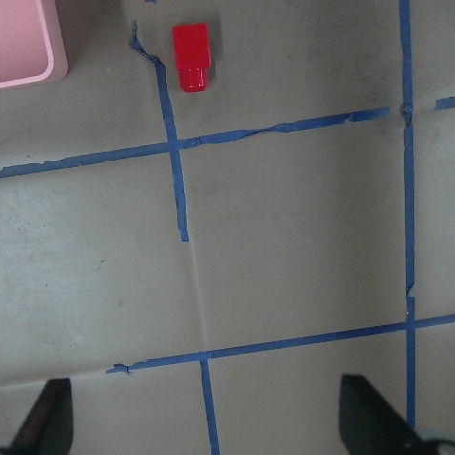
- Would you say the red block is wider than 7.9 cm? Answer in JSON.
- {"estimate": false}
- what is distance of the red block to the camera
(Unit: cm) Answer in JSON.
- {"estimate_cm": 40.1}
